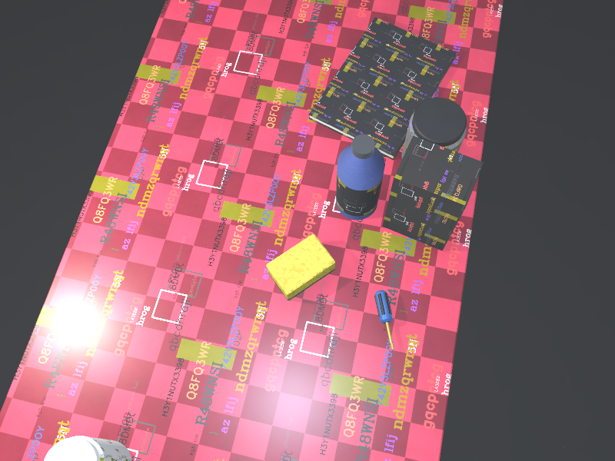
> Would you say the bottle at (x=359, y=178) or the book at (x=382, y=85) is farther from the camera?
the book
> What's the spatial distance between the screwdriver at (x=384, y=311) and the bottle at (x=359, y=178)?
roughly 19.6 cm
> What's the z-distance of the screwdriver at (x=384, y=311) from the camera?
roughly 85.7 cm
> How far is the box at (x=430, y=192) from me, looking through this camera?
roughly 76.4 cm
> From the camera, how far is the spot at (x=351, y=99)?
roughly 100.0 cm
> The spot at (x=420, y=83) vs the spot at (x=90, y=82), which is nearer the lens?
the spot at (x=420, y=83)
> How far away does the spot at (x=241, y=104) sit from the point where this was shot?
roughly 101.6 cm
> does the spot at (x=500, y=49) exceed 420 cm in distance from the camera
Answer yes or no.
no
